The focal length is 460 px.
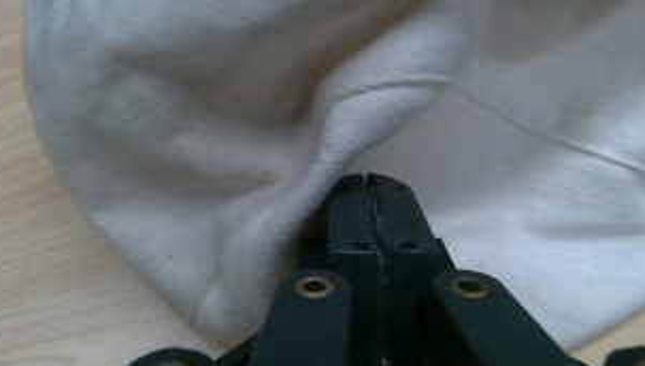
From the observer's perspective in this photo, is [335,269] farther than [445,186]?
No

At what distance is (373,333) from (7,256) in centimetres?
12.5

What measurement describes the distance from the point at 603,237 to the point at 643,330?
3.1 centimetres

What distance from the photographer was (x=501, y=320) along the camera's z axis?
6.4 centimetres

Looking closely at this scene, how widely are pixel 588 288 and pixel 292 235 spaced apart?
97mm

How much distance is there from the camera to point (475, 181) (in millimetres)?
158

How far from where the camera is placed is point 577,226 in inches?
6.02

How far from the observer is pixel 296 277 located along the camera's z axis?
0.248 feet

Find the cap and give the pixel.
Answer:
[292,92]

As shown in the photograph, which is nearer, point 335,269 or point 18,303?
point 335,269

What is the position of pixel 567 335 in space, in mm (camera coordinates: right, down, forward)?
(68, 42, 128)

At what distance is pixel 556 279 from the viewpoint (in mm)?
138

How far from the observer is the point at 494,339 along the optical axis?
0.197 ft

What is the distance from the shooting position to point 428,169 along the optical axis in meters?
0.154

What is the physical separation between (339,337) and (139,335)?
9.6cm

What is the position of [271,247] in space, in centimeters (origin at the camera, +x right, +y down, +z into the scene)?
(-1.1, 1.4, 9.7)

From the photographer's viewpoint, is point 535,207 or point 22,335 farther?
point 535,207

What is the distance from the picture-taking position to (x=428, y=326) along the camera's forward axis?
7.6cm
